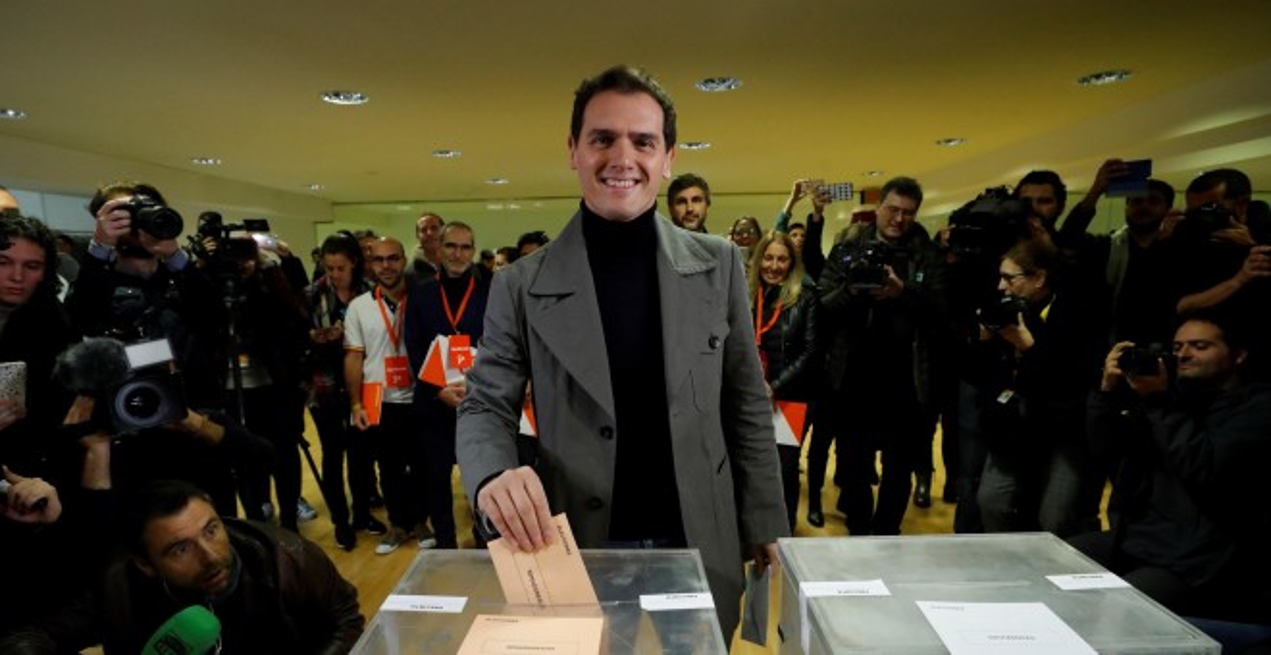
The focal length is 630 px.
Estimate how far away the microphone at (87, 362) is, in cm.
161.3
